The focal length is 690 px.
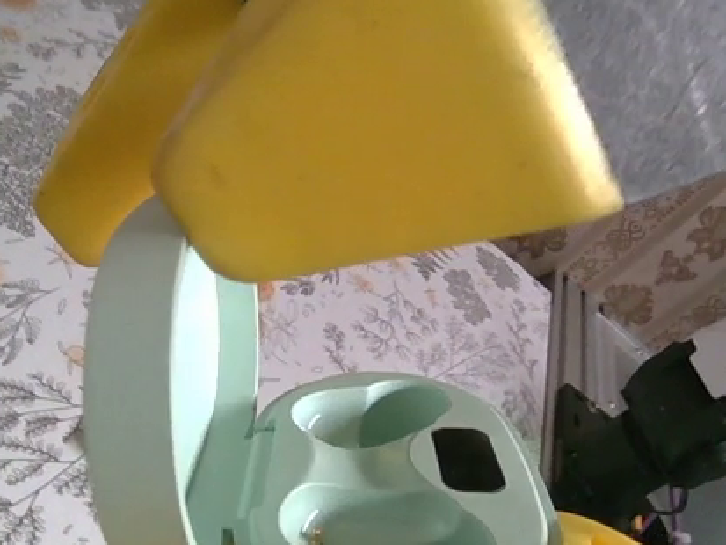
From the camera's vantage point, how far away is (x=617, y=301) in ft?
2.642

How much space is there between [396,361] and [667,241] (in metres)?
0.416

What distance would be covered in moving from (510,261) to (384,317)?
25.9cm

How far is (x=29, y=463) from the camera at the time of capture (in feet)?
0.979

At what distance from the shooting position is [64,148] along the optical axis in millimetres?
120

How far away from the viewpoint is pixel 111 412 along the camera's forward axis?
2.44 inches

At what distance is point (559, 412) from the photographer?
592mm

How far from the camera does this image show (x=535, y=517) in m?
0.079

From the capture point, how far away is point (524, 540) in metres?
0.075

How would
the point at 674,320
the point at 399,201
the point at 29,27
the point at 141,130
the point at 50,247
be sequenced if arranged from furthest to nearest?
the point at 674,320 > the point at 29,27 > the point at 50,247 > the point at 141,130 > the point at 399,201

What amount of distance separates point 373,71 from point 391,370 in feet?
1.469

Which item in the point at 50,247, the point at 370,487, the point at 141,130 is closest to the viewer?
the point at 370,487

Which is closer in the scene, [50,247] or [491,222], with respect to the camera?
[491,222]

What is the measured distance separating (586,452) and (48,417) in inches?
15.37

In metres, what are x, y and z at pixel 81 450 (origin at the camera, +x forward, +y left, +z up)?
(0.317, 0.131, -0.083)

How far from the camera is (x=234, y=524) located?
76mm

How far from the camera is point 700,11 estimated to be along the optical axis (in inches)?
2.58

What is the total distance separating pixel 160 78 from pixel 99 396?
0.081 metres

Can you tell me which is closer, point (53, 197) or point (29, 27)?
point (53, 197)

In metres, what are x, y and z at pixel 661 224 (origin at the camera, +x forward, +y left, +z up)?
(0.749, -0.331, 0.053)

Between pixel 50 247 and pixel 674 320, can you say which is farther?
pixel 674 320

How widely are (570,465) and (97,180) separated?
1.616 feet

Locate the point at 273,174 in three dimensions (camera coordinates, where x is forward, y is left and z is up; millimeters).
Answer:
(61, 8, 8)
